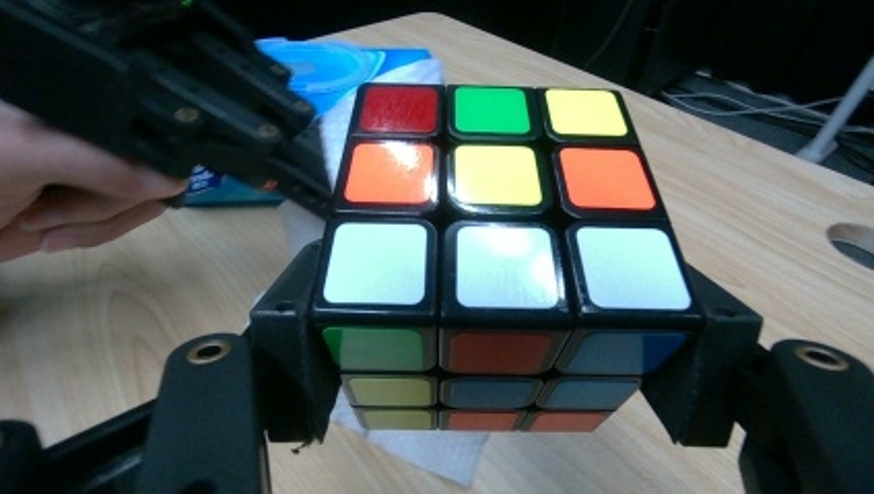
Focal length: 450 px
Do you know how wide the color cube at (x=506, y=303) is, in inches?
~2.2 inches.
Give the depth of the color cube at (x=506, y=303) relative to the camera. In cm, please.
~6.6 centimeters.
